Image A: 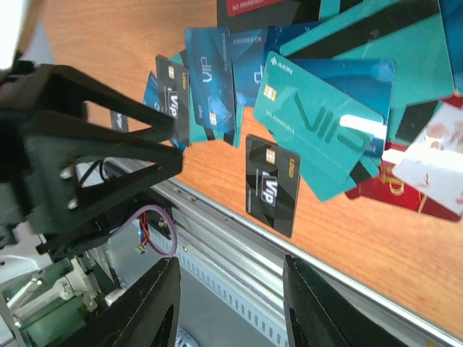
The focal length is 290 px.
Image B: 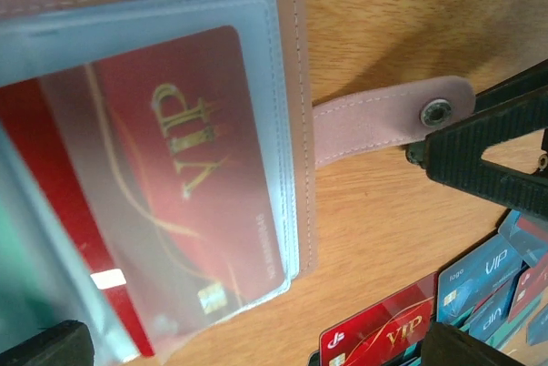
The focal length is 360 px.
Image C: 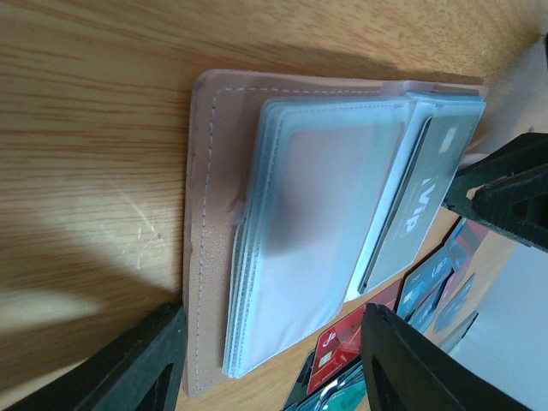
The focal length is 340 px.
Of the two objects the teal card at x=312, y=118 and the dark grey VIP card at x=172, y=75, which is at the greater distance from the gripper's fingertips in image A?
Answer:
The dark grey VIP card
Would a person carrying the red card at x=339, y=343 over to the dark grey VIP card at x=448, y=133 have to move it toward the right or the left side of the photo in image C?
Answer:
Right
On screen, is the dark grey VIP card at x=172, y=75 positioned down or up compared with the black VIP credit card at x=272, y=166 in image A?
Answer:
Up
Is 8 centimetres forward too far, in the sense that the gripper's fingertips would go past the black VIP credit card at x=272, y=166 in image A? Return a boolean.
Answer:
False
